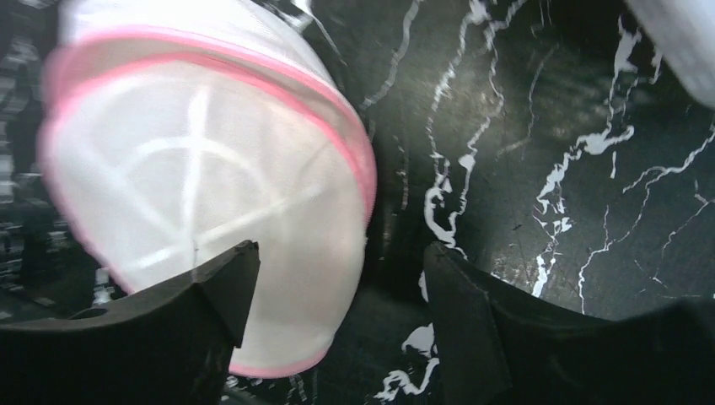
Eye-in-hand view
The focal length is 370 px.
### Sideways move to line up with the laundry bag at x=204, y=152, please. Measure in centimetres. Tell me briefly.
Something like 5.5 cm to the left.

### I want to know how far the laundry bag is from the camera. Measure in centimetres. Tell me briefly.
Around 15.1 cm.

